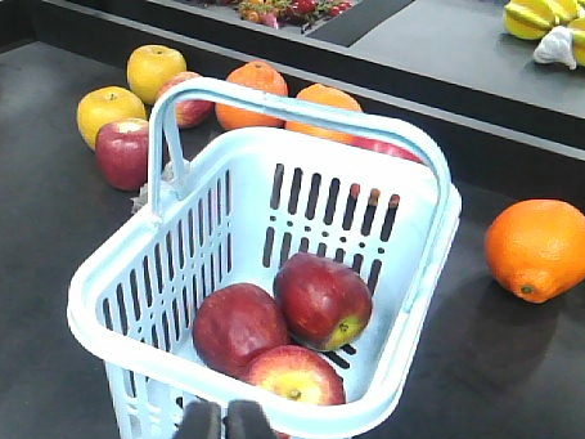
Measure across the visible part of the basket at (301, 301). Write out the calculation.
Real span ≈ 20.0 cm
Endpoints: (110, 237), (418, 341)
Span in the image = √((418 − 110)² + (341 − 237)²) = 325 px
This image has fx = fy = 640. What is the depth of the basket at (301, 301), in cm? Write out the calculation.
Depth = focal length × real span ÷ span in the image = 640 × 20.0 ÷ 325 = 39.4 cm
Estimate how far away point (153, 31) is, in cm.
94.1
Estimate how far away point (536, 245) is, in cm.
57.7
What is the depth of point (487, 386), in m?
0.532
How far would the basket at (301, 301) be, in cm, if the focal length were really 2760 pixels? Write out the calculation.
Depth = focal length × real span ÷ span in the image = 2760 × 20.0 ÷ 325 = 169.8 cm
